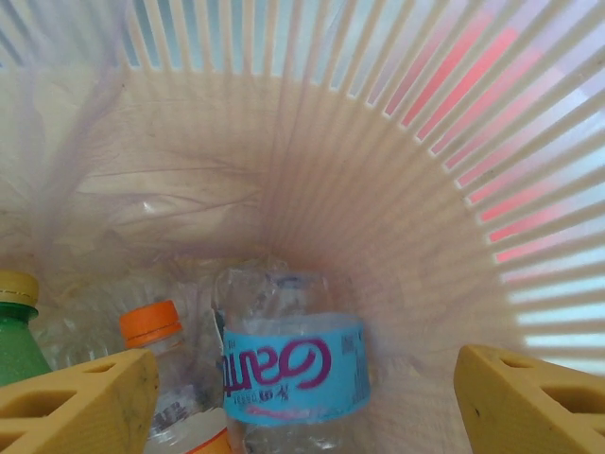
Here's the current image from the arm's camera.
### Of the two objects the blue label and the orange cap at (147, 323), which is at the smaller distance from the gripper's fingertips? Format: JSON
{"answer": "blue label"}

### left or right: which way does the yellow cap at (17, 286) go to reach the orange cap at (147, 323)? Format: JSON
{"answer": "right"}

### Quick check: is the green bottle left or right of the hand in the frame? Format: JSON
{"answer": "left"}

